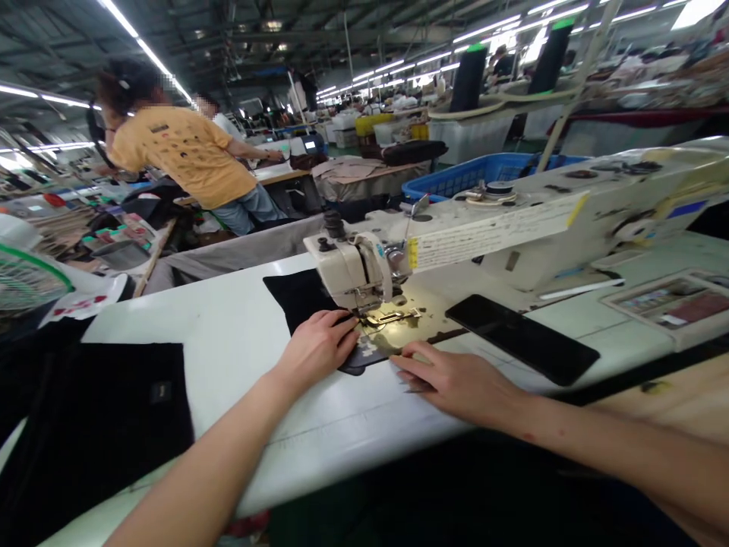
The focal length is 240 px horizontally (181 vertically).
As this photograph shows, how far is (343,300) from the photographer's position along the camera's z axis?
29.6cm

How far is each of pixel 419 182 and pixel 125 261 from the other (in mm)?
1268

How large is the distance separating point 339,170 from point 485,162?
0.782 meters

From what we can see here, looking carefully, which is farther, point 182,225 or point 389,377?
point 182,225

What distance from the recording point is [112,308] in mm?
497

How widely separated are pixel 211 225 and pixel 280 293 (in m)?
1.383

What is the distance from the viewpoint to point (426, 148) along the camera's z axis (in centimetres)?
147.5

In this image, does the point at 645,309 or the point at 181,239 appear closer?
the point at 645,309

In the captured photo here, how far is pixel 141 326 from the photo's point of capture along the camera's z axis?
0.427 metres

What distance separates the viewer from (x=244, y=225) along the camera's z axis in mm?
1537

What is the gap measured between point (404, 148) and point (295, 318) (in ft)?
5.122

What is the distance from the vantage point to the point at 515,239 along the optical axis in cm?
30.0

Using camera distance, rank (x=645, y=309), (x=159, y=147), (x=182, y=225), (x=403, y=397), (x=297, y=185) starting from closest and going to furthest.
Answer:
(x=403, y=397), (x=645, y=309), (x=159, y=147), (x=182, y=225), (x=297, y=185)

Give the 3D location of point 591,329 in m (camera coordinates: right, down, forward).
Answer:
(0.313, 0.104, 0.368)

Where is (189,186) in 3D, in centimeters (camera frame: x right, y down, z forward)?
(-96.3, -63.6, 119.2)

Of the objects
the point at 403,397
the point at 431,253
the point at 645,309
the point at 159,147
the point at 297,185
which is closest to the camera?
the point at 431,253

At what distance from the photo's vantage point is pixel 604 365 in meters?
0.324

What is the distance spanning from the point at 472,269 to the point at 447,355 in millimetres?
263

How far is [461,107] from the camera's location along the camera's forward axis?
0.459m

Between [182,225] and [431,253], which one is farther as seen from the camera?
[182,225]

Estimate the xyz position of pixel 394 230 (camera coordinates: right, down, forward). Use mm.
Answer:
(29, -60, 252)

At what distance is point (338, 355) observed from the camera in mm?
323

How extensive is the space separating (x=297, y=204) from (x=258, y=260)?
3.987ft
